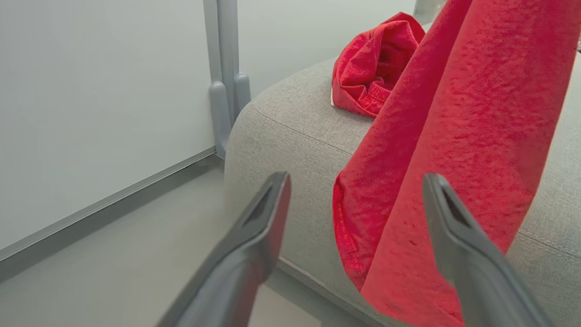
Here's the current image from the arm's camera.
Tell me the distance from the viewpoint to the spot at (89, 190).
25.3 inches
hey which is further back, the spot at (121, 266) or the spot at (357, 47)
the spot at (121, 266)
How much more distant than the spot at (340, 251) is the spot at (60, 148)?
8.9 inches
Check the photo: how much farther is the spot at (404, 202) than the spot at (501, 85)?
2.1 inches
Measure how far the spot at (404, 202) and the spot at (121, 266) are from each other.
23.0 inches
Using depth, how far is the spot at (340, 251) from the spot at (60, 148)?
19.3 inches
